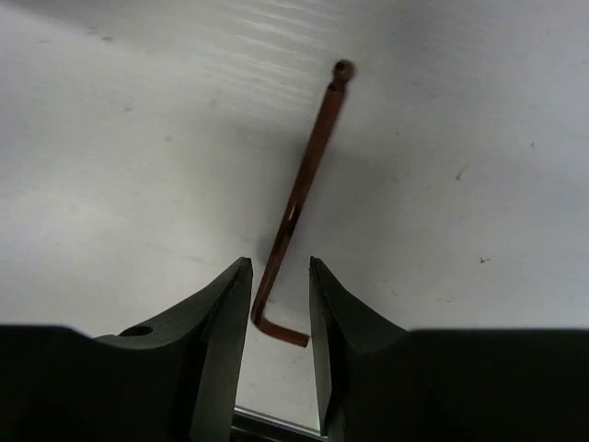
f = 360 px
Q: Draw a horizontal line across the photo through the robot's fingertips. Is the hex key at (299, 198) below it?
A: No.
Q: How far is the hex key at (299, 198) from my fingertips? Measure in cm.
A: Measured at the fingertips, my distance to the hex key at (299, 198) is 3.1 cm.
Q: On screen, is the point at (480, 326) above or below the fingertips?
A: The point at (480, 326) appears below the fingertips in the camera image.
